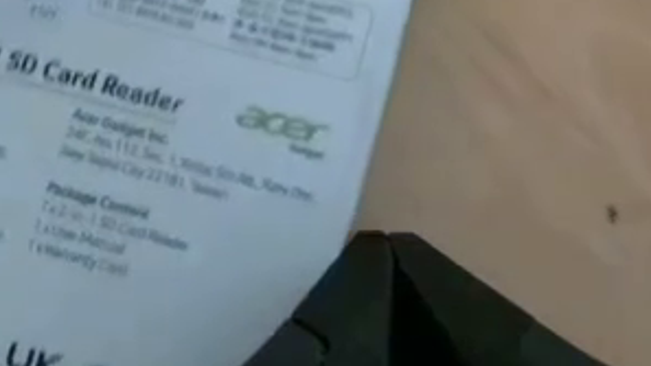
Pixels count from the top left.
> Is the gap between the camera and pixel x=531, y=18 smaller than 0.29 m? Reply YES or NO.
YES
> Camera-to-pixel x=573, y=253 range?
0.113 m
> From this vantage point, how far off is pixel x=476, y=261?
0.113 m
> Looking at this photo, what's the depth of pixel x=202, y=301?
0.101 m
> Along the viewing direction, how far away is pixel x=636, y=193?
0.116 m
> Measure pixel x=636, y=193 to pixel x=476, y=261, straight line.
0.029 m
